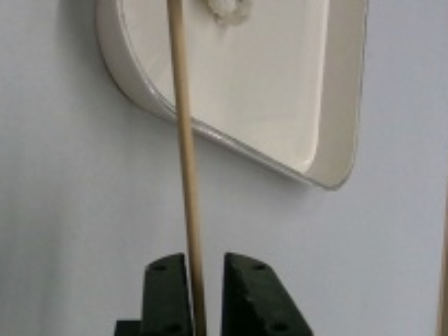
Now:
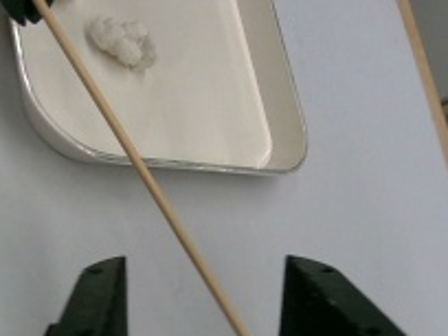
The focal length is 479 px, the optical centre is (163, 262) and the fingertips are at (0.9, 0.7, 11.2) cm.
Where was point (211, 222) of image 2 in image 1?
[236, 214]
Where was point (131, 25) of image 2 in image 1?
out of view
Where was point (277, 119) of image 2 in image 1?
[330, 129]
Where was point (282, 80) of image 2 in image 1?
[350, 91]
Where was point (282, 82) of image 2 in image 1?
[349, 93]
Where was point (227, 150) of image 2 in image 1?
[275, 143]
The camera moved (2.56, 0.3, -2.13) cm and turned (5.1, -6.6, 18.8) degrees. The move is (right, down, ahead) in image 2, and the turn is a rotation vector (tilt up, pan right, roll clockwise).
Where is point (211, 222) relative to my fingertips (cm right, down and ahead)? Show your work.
Match in image 1: (236, 214)
Lens distortion: small
Corrected for the turn = (236, 214) rotated by (-5.1, 6.6, -18.8) degrees = (279, 225)
Disparity in x = 279 - 211 = 68 px
Pixels from centre = 279 - 163 = 116 px
Depth = (focal length * move right - pixels from centre * move ahead) / disparity = (479 * 2.56 - 116 * (-2.13)) / 68 = (1226.24 - (-247.08)) / 68 = 1473.32 / 68 = 21.7 cm
Right of the camera = (x - centre x) * depth / focal length = (211 - 163) * 21.7 / 479 = 2.2 cm
Down from the camera = (y - centre y) * depth / focal length = (222 - 262) * 21.7 / 479 = -1.8 cm
Offset = (right, down, depth) - fingertips = (2.2, -1.8, 21.7) - (0.9, 0.7, 11.2) = (1.3, -2.5, 10.5) cm
If I closed now, would that point be between the fingertips? no
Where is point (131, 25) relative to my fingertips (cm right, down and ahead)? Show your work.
Match in image 1: out of view, so can't triangulate
Estimated depth ~ 19.4 cm
Right of the camera = (x - centre x) * depth / focal length = (131 - 163) * 19.4 / 479 = -1.3 cm
Down from the camera = (y - centre y) * depth / focal length = (25 - 262) * 19.4 / 479 = -9.6 cm
Offset = (right, down, depth) - fingertips = (-1.3, -9.6, 19.4) - (0.9, 0.7, 11.2) = (-2.2, -10.3, 8.2) cm
If I closed now, would that point be between the fingertips? no
